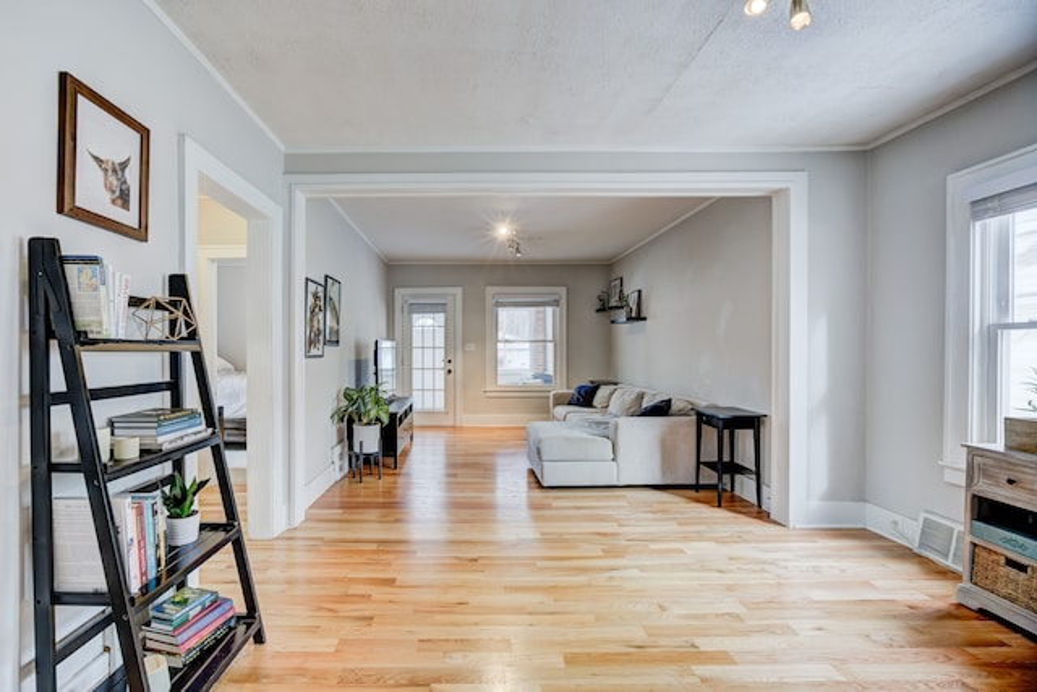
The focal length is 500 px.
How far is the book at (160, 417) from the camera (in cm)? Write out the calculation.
Edges: (110, 418), (200, 413)
Physical size ≈ 30.5 cm
Size in pixels = √((200 - 110)² + (418 - 413)²) = 90 px
Depth = focal length × physical size / size in pixels = 500 × 30.5 / 90 = 169.4 cm
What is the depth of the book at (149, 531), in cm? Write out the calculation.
Edges: (141, 492), (156, 577)
Physical size ≈ 27.8 cm
Size in pixels = √((156 - 141)² + (577 - 492)²) = 86 px
Depth = focal length × physical size / size in pixels = 500 × 27.8 / 86 = 161.6 cm
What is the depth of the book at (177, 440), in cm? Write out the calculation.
Edges: (139, 446), (213, 432)
Physical size ≈ 25.8 cm
Size in pixels = √((213 - 139)² + (446 - 432)²) = 75 px
Depth = focal length × physical size / size in pixels = 500 × 25.8 / 75 = 172.0 cm
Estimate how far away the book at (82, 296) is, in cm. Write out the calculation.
Edges: (82, 255), (88, 336)
Physical size ≈ 22.8 cm
Size in pixels = √((88 - 82)² + (336 - 255)²) = 81 px
Depth = focal length × physical size / size in pixels = 500 × 22.8 / 81 = 140.7 cm
